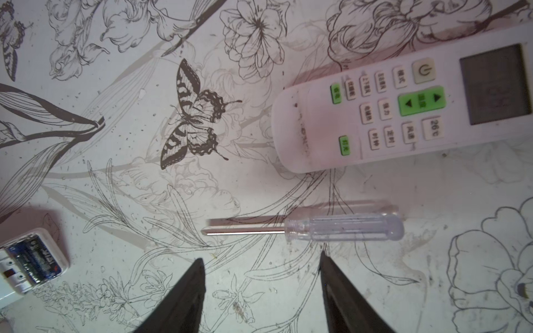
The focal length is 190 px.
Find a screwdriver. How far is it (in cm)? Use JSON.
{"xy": [361, 226], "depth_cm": 13.3}
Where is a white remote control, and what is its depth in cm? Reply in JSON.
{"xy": [447, 96], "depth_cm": 10.4}
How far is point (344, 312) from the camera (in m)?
0.068
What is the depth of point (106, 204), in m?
0.191
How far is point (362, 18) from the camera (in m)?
0.128
